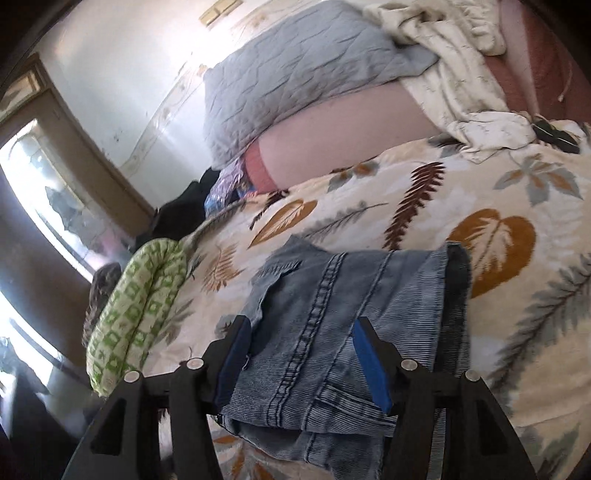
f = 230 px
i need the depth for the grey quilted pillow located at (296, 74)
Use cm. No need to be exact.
Depth: 37 centimeters.
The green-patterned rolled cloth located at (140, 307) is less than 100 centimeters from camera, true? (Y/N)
Y.
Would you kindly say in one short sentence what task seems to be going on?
The gripper seems to be folding or handling a denim garment on a bed.
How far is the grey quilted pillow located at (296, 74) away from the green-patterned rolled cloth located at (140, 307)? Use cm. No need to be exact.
I get 66 centimeters.
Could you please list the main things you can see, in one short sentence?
I can see folded denim, a grey quilted pillow, pink cushions, a cream cloth, a green-and-white roll and some dark fabric on a leaf-print bedsheet.
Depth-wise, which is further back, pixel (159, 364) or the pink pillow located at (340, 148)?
I think the pink pillow located at (340, 148).
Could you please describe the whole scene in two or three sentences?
A two-fingered black gripper with blue inner pads reaches over a bed covered in a leaf-patterned sheet, where a folded denim garment lies. Pillows and a cream cloth are piled at the back, with a green-and-white roll and dark fabric to the left. Behind them are a pale, worn wall and a brown-framed reflective panel.
